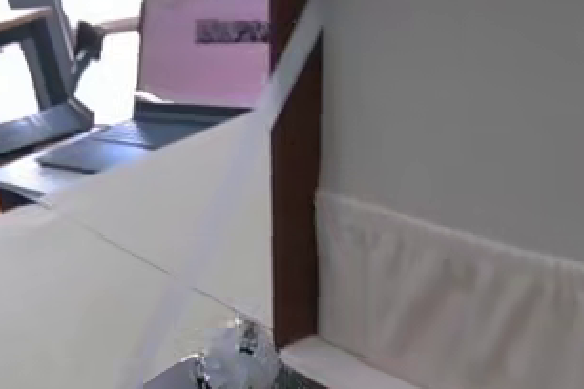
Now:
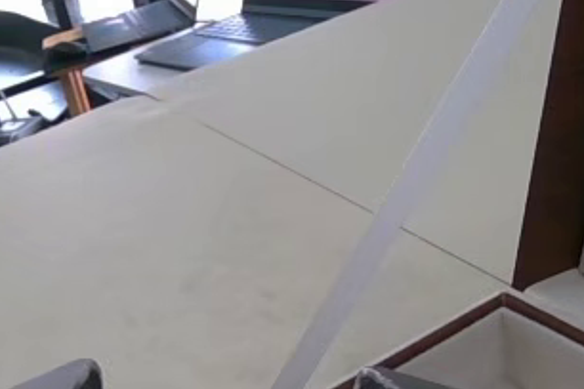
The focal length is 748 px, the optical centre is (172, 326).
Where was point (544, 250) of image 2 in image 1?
[293, 323]
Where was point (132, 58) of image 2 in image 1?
[34, 161]
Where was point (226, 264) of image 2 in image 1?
[99, 344]
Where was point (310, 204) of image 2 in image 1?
[166, 294]
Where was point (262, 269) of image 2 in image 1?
[126, 347]
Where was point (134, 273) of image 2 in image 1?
[26, 356]
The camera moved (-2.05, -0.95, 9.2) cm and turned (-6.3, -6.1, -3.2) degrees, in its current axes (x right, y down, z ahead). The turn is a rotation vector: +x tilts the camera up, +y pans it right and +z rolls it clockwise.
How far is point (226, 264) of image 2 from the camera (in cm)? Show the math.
Match in image 1: (99, 344)
Lens distortion: small
With the camera's turn undone = (99, 344) rotated by (6.3, 6.1, 3.2) degrees = (180, 260)
Parallax in x = 180 - 226 = -46 px
Pixels from centre = 180 - 172 = 8 px
Depth = (focal length · move right - pixels from centre · move ahead) / parallax = (748 · (-2.05) - 8 · 9.2) / (-46) = (-1533.4 - 73.6) / (-46) = -1607 / (-46) = 34.9 cm
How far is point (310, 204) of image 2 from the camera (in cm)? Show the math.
Match in image 1: (166, 294)
Lens distortion: small
With the camera's turn undone = (166, 294) rotated by (6.3, 6.1, 3.2) degrees = (250, 212)
Parallax in x = 250 - 310 = -60 px
Pixels from centre = 250 - 172 = 78 px
Depth = (focal length · move right - pixels from centre · move ahead) / parallax = (748 · (-2.05) - 78 · 9.2) / (-60) = (-1533.4 - 717.6) / (-60) = -2251 / (-60) = 37.5 cm
